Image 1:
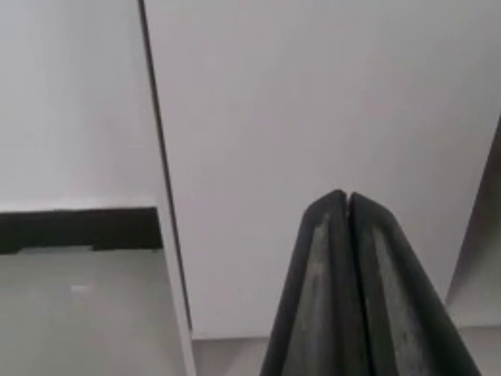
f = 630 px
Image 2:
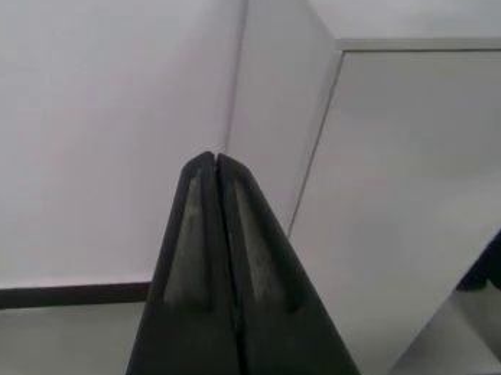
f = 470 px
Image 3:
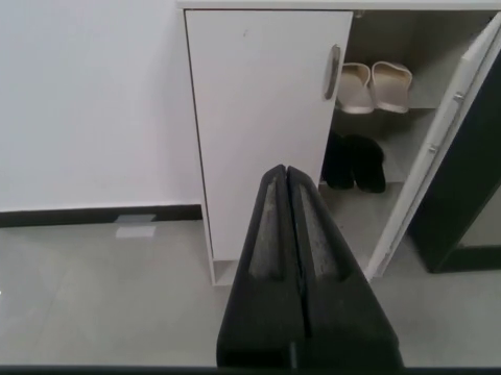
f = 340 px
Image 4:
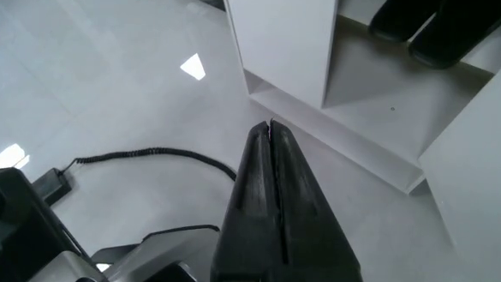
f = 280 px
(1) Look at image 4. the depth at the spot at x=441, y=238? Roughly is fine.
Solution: 61 centimeters
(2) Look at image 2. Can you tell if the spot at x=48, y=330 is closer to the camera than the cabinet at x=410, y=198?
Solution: No
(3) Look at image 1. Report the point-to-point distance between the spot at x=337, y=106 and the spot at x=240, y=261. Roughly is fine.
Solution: 17 centimeters
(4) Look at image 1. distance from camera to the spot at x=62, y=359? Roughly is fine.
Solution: 68 centimeters
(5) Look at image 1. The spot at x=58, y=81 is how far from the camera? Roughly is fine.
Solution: 65 centimeters
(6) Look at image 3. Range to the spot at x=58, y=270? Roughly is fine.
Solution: 95 centimeters
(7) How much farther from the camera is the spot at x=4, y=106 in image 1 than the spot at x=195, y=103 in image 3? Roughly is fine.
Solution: 12 centimeters
